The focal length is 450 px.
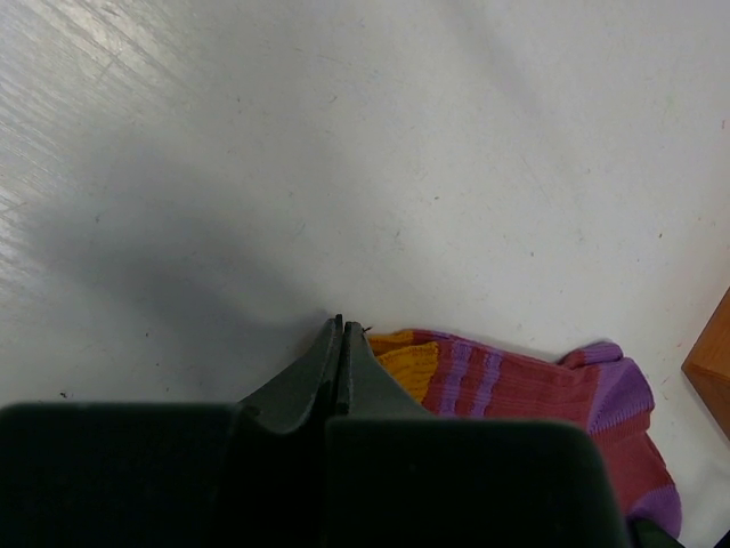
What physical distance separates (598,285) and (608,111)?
0.089m

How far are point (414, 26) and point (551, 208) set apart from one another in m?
0.103

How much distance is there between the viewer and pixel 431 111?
15.5 centimetres

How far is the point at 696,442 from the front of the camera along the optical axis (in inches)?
15.17

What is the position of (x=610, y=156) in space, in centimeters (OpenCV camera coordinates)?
(11.9, -5.8, 21.3)

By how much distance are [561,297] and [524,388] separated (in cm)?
5.1

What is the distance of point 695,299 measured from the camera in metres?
0.305

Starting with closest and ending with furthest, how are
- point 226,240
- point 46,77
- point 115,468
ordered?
1. point 115,468
2. point 46,77
3. point 226,240

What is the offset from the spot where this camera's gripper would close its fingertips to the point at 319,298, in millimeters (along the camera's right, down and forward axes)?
(-9, -10, 3)

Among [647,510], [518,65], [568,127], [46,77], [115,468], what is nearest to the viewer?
[115,468]

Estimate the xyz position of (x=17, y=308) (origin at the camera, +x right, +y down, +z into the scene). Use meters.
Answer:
(-0.086, 0.008, 0.109)

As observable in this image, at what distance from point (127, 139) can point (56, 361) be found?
0.061m

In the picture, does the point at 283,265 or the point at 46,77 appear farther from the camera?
the point at 283,265

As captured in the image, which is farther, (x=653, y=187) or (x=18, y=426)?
(x=653, y=187)

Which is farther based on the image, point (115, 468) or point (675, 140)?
point (675, 140)

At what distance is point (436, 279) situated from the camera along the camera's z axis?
178 mm

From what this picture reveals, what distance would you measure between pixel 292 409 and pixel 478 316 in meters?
0.136

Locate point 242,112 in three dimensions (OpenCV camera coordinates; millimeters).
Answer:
(-34, -46, 124)

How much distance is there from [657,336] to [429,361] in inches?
8.10

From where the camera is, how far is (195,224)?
0.126 metres

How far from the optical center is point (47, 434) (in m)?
0.033

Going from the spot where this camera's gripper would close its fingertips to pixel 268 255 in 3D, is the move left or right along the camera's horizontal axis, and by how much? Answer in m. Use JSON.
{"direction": "left", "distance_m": 0.024}

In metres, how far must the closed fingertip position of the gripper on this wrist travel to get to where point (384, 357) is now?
0.022

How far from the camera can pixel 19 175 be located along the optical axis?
4.04 inches

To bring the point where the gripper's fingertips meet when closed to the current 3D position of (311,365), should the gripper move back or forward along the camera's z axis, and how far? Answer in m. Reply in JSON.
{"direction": "back", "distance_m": 0.049}

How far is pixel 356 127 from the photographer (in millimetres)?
142

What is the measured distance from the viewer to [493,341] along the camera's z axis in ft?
0.677
